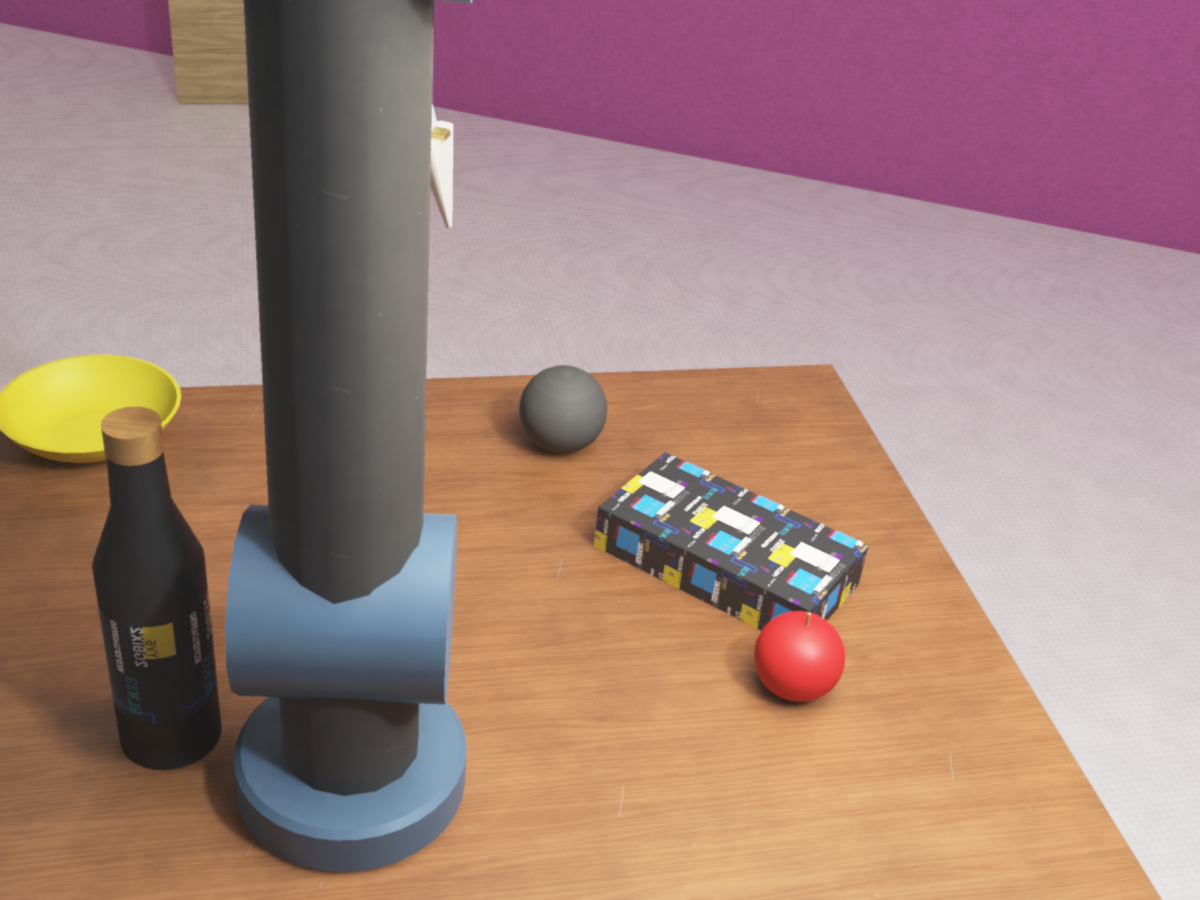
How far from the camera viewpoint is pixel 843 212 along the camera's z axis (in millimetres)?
3242

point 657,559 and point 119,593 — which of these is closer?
point 119,593

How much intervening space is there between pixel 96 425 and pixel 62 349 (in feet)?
4.927

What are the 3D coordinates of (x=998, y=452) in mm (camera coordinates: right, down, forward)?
(704, 4, 2480)

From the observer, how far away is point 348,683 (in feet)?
2.380

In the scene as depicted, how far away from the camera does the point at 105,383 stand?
113.8 cm

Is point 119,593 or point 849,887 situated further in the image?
point 849,887

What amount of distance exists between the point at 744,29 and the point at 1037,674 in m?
1.793

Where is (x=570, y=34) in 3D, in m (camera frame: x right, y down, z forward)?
(-0.070, -0.991, 3.349)

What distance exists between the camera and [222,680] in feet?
2.957

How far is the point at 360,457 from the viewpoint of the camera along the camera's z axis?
0.666 metres

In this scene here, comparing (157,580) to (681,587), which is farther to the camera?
(681,587)

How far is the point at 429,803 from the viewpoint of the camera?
0.791m

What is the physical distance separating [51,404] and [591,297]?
176.7 centimetres

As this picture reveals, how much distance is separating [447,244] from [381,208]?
7.787ft

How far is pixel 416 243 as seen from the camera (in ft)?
2.072

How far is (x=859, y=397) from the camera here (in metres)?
2.590
